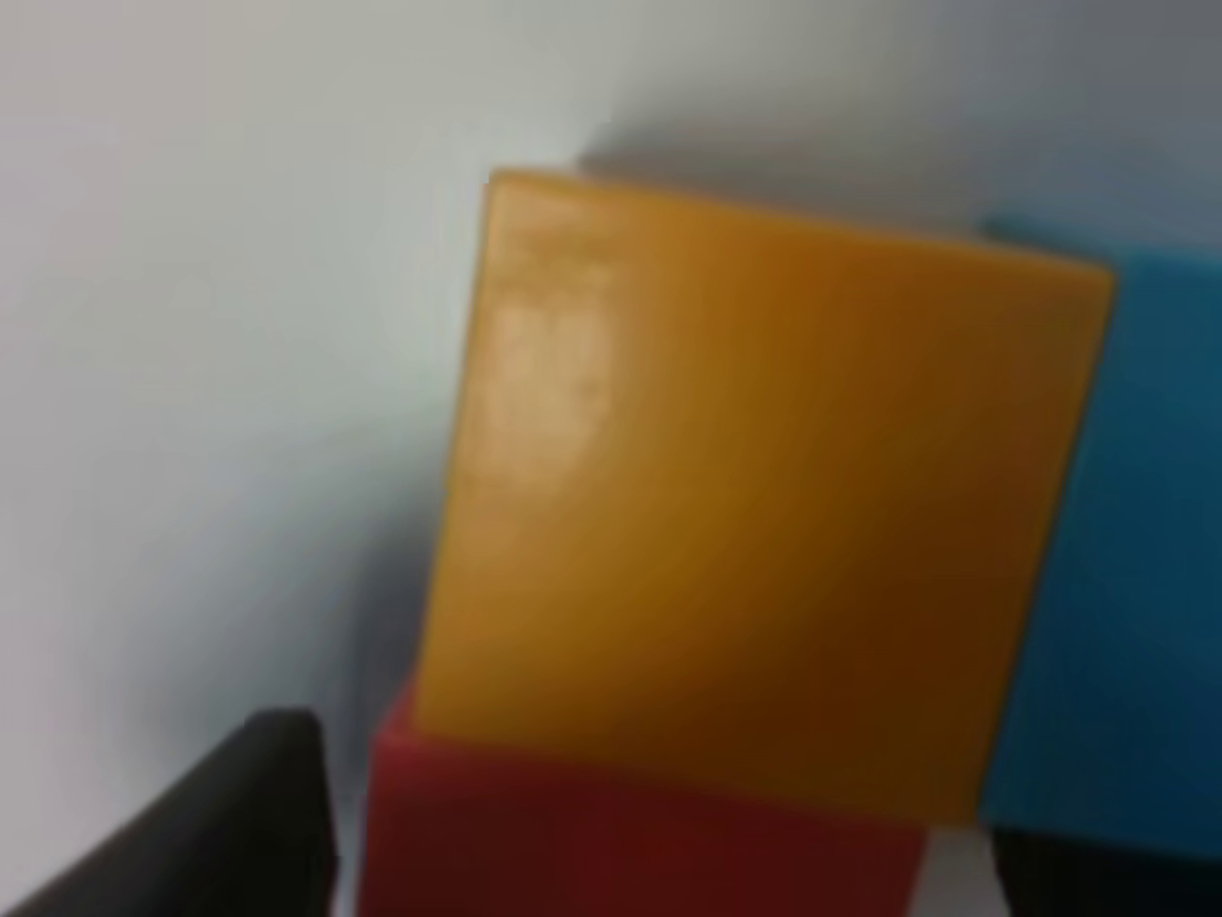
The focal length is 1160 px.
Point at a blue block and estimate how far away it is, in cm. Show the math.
Position in the image: (1129, 574)
Edge pixels: (1099, 839), (1186, 257)
Size in the image = √((1186 - 1099)² + (839 - 257)²) = 588 px
Physical size ≈ 4.2 cm
Depth = focal length × physical size / size in the image = 1160 × 4.2 / 588 = 8.3 cm
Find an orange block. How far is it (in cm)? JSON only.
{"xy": [755, 497], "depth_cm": 8.1}
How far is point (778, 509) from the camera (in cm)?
8.1
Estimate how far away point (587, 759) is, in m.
0.088
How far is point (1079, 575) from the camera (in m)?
0.082
